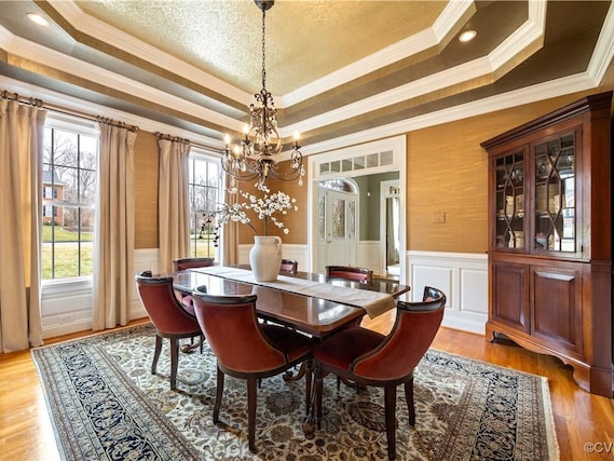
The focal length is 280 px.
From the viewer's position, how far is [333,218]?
6107mm

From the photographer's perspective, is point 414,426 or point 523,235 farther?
point 523,235

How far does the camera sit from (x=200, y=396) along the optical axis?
6.62 feet

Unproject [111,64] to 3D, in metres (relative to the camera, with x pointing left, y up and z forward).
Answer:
(2.02, 1.72, 2.87)

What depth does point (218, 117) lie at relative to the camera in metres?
4.20

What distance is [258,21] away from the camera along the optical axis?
2.52m

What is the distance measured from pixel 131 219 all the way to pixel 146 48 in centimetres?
197

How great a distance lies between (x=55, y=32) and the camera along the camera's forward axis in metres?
2.40

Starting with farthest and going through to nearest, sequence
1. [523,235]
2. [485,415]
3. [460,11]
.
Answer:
[523,235], [460,11], [485,415]

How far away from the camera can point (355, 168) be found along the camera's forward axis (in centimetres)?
441

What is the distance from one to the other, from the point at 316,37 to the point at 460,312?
136 inches

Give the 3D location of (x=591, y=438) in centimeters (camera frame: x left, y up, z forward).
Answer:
(-167, -122, 163)

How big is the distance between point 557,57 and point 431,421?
10.1 feet

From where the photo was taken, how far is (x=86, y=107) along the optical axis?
327cm

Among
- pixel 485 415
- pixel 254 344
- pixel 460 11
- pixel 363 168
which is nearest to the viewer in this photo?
pixel 254 344

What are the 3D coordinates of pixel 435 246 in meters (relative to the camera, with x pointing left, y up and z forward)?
(-1.65, -0.21, 3.57)

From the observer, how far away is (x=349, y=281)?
2448 mm

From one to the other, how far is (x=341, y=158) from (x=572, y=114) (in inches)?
110

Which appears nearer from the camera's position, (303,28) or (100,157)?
(303,28)

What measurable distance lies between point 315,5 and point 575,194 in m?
2.62

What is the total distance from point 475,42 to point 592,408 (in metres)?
2.98

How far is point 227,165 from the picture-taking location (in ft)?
13.8

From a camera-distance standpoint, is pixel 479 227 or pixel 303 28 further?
pixel 479 227
